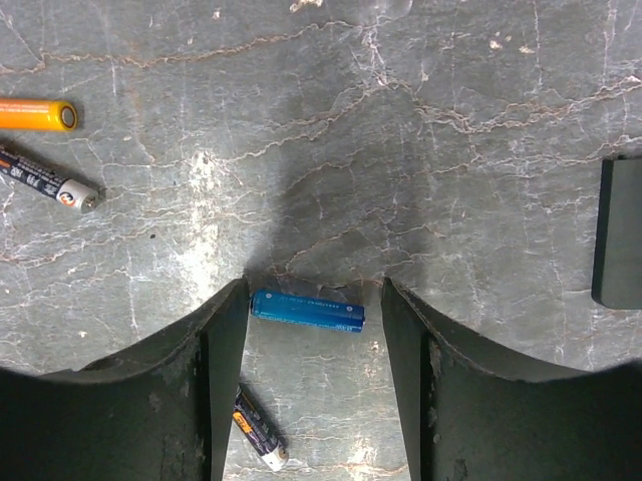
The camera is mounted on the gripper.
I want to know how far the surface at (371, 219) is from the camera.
5.8 inches
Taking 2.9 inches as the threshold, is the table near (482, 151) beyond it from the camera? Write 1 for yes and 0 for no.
1
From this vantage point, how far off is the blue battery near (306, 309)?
5.9 inches
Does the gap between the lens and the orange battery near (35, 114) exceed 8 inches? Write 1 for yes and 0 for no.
0
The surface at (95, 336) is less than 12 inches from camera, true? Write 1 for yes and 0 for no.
1
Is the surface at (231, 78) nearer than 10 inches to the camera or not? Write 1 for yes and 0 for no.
1
